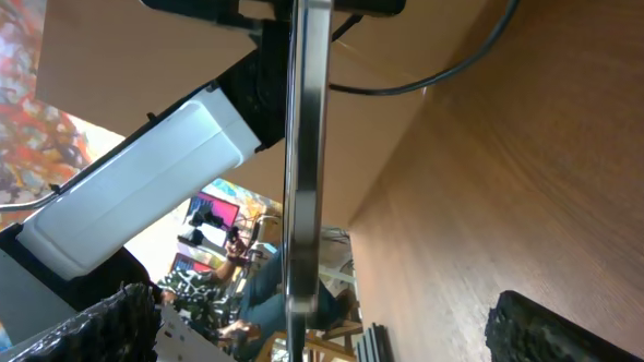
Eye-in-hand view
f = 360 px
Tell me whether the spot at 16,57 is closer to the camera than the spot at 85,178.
nope
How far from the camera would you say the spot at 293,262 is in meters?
0.070 m or so.
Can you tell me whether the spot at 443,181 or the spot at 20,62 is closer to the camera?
The spot at 443,181, it seems.
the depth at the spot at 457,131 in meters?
The spot at 457,131 sits about 0.586 m away.
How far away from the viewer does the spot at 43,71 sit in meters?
0.670 m.
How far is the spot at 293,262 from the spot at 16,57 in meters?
Somewhere around 3.043 m.
